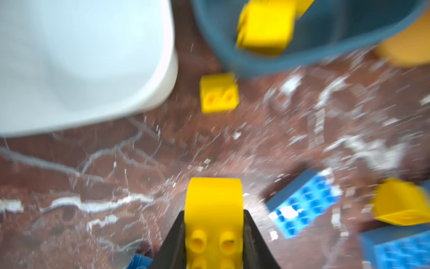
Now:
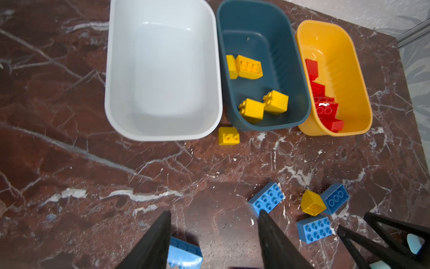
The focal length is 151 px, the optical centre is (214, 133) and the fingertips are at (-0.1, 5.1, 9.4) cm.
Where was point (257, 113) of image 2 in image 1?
[276, 32]
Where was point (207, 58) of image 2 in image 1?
out of view
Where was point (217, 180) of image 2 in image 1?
[207, 174]
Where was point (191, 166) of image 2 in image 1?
[160, 155]
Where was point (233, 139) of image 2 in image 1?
[222, 99]
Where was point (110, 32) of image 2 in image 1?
out of view
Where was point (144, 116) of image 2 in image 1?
[70, 81]
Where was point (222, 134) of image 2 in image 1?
[201, 92]
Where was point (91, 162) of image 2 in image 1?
[17, 163]
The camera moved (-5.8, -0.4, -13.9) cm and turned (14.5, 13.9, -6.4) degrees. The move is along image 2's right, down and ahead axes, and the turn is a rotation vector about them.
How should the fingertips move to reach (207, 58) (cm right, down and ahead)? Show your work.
In image 1: out of view, so can't triangulate
Depth by eye ~ 28.7 cm
Right of the camera ~ -1.3 cm
Down from the camera ~ -13.4 cm
From the fingertips = (right, down, depth) - fingertips = (-1.3, -13.4, 28.7) - (-0.1, 5.1, 9.4) = (-1.2, -18.5, 19.3) cm
Would closing now pinch that exact spot? no
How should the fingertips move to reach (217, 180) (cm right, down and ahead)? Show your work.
In image 1: (207, 174)
Lens distortion: small
Without the rotation = (207, 174) rotated by (-14.5, -13.9, 6.4) degrees = (158, 219)
Disparity in x = 158 - 217 = -59 px
Pixels from centre = 158 - 214 = -56 px
Depth = (focal length * move right - pixels from centre * move ahead) / disparity = (151 * (-5.8) - (-56) * (-13.9)) / (-59) = (-875.8 - 778.4) / (-59) = -1654.2 / (-59) = 28.0 cm
Right of the camera ~ 0.6 cm
Down from the camera ~ 8.1 cm
From the fingertips = (right, down, depth) - fingertips = (0.6, 8.1, 28.0) - (-0.1, 5.1, 9.4) = (0.7, 3.0, 18.6) cm
Would closing now pinch that exact spot? no
